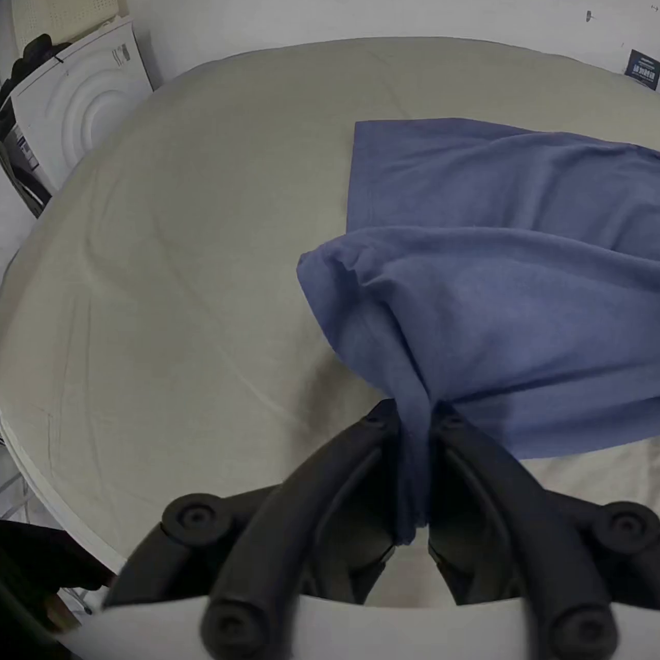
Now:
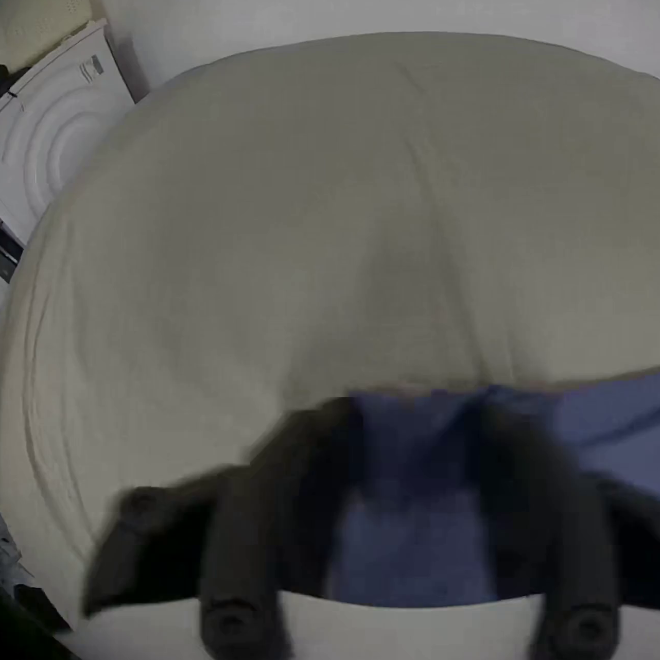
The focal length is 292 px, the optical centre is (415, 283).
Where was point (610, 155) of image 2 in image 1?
[493, 83]
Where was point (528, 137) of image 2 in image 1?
[444, 77]
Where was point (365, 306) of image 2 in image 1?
[367, 115]
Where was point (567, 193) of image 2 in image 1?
[459, 92]
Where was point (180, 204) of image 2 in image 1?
[256, 106]
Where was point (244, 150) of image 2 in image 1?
[291, 87]
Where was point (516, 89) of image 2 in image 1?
[444, 62]
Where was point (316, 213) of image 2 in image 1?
[341, 99]
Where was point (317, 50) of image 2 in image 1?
[316, 48]
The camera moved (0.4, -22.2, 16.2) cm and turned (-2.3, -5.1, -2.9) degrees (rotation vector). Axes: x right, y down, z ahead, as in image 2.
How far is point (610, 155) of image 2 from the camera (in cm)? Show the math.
Same point in image 1: (493, 83)
Lens distortion: too large to triangulate
Depth by eye ≈ 20.6 cm
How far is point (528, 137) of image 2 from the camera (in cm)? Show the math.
Same point in image 1: (444, 77)
Lens distortion: too large to triangulate
Depth by eye ≈ 21.3 cm
